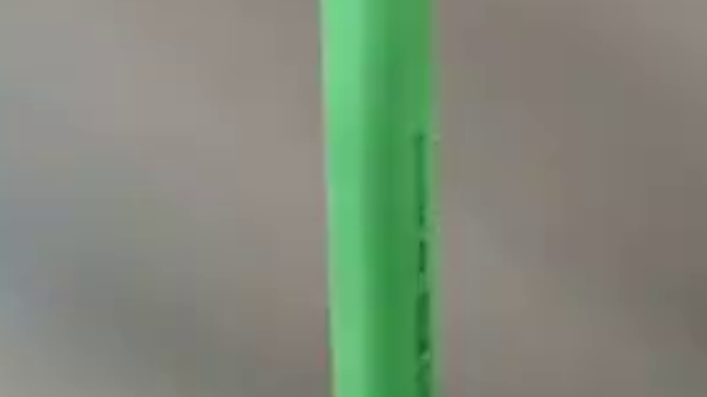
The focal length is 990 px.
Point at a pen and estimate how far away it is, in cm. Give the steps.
Position in the image: (382, 174)
Opposite edges: (323, 137), (429, 137)
Span in pixels = 429 - 323 = 106 px
Real span ~ 1.4 cm
Depth = focal length * real span / span in pixels = 990 * 1.4 / 106 = 13.1 cm
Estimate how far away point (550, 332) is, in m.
0.500
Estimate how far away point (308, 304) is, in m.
0.518
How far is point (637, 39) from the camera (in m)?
0.500
